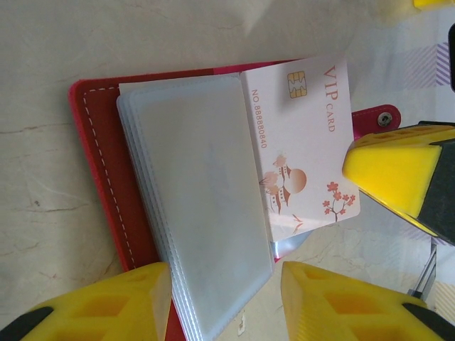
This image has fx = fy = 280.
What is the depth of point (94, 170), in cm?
8.1
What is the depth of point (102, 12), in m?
0.083
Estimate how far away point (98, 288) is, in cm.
7.2
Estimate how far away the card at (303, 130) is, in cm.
14.2
